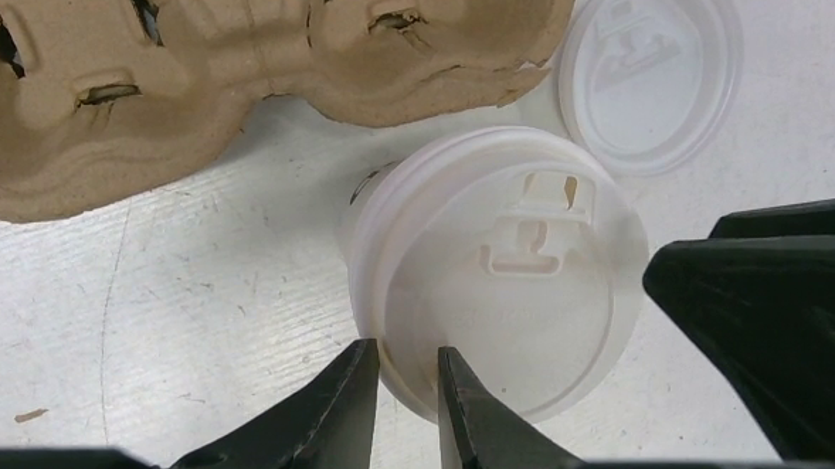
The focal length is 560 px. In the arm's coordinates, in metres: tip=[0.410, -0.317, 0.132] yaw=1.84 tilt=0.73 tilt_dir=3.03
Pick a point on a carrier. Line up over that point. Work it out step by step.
Carrier: at (257, 30)
Going straight down, the gripper lands at: (405, 355)
Offset right in the image ~ -0.033 m
Offset up in the image ~ 0.089 m
Image right, in the arm's axes = (cos(yaw), sin(yaw)) = (cos(1.84), sin(1.84)) = (-0.266, 0.964)
Image up, in the arm's axes = (-sin(yaw), cos(yaw)) = (-0.964, -0.266)
Move = offset right * image right + offset up * image up = -0.033 * (-0.266, 0.964) + 0.089 * (-0.964, -0.266) = (-0.077, -0.055) m
Target = tip + move = (0.410, -0.317) + (-0.077, -0.055) = (0.333, -0.372) m
Distance to move = sqrt((-0.077)**2 + (-0.055)**2) = 0.095 m
Lined up before moving (within 0.02 m)? 0.095 >= 0.02, so no
